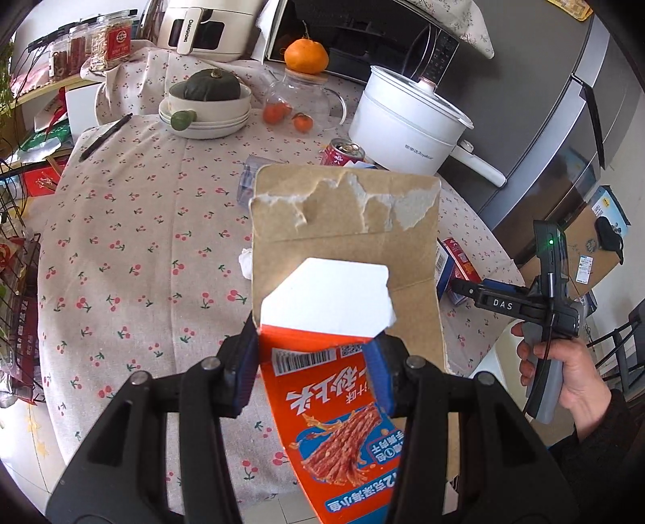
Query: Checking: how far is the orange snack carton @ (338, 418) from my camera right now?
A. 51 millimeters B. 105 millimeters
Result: B
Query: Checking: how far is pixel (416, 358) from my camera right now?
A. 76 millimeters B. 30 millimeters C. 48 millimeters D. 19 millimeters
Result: A
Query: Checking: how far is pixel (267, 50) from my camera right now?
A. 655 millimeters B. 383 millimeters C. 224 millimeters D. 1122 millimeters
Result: B
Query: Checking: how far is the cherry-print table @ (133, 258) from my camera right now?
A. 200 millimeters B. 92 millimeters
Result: A
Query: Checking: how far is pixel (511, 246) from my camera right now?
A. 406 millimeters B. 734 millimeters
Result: B
